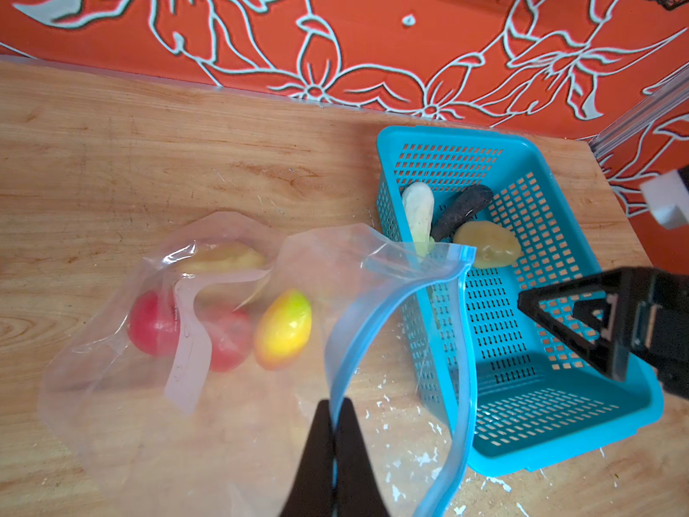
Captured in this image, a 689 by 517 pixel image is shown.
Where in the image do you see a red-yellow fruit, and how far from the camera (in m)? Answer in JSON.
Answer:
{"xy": [283, 328], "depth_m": 0.251}

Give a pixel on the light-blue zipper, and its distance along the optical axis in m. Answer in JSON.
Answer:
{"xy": [359, 341], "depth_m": 0.075}

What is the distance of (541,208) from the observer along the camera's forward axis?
427 millimetres

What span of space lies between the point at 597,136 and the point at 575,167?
0.166 meters

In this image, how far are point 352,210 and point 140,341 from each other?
0.975 feet

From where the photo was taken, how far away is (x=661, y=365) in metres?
0.182

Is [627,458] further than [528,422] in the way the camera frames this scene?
Yes

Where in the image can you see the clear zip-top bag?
[100, 389]

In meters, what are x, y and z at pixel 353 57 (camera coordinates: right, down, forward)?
(0.014, -0.305, 0.461)

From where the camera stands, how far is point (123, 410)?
274mm

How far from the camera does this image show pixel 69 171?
1.101ft

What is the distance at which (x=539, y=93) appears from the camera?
57.5cm

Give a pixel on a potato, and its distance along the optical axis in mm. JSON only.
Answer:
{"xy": [220, 260], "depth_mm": 337}

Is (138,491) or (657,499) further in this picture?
(657,499)

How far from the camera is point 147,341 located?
26.1cm

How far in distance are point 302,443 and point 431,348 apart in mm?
166

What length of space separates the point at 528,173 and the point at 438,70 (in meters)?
0.225

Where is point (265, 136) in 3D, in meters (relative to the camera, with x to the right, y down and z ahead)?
(-0.121, -0.177, 0.437)

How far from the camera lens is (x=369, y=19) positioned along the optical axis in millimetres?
415

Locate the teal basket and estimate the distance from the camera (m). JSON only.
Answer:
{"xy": [539, 425], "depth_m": 0.302}

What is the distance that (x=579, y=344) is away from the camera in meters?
0.208

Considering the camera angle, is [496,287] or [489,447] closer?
[489,447]
